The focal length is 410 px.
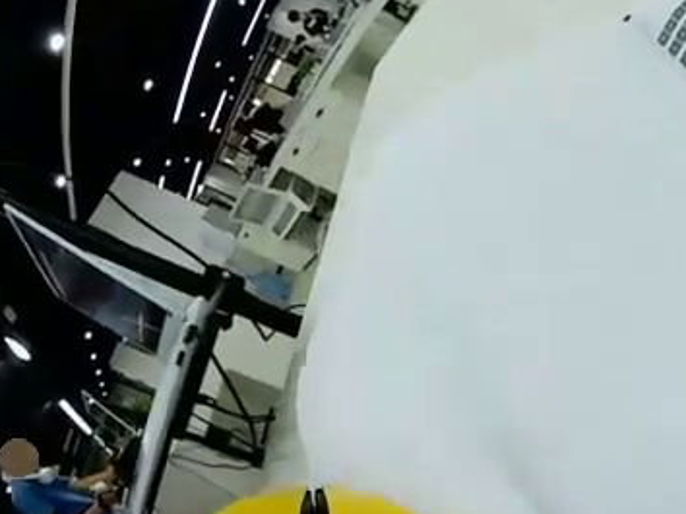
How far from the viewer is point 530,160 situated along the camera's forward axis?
218 mm

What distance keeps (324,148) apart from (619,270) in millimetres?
2619

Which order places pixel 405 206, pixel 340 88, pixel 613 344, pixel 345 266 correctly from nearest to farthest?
pixel 613 344 < pixel 405 206 < pixel 345 266 < pixel 340 88

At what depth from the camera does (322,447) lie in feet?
0.975

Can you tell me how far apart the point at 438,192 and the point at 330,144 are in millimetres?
2384

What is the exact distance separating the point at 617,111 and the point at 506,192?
88 millimetres

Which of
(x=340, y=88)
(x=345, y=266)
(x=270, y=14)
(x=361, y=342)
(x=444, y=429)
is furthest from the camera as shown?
(x=270, y=14)

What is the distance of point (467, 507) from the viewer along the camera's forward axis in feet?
0.457

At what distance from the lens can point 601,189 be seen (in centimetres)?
15.4

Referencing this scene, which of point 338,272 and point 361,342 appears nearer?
point 361,342

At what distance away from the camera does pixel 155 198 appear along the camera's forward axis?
4.536 m

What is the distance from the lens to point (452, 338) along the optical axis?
0.217 m

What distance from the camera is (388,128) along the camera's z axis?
56.9 centimetres

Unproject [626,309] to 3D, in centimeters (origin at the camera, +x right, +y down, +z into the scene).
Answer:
(10.1, 1.4, 11.9)

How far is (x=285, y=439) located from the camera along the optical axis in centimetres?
37.5

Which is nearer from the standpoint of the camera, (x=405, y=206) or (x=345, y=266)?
(x=405, y=206)

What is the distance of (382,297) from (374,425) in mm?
113

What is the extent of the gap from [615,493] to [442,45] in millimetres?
557

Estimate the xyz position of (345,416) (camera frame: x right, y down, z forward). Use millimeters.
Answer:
(3, 117, 287)

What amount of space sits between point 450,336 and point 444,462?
0.072m

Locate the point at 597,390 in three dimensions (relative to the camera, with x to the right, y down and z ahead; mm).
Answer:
(88, 42, 115)

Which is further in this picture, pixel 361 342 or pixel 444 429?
pixel 361 342

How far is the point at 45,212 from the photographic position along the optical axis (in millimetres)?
348
